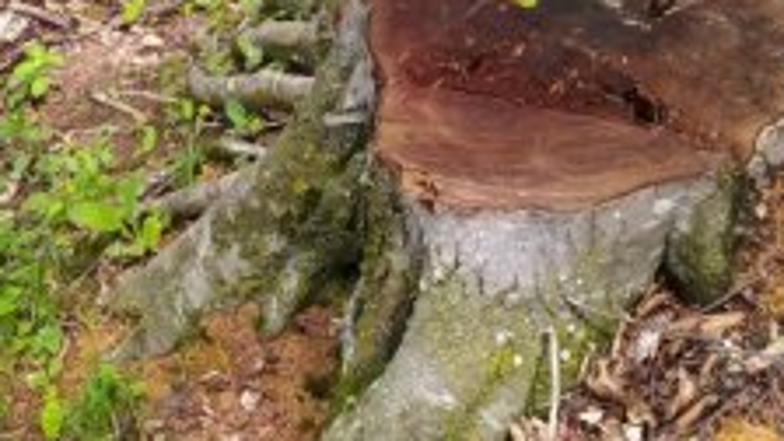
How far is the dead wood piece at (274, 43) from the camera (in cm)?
406.2
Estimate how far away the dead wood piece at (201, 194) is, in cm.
379.3
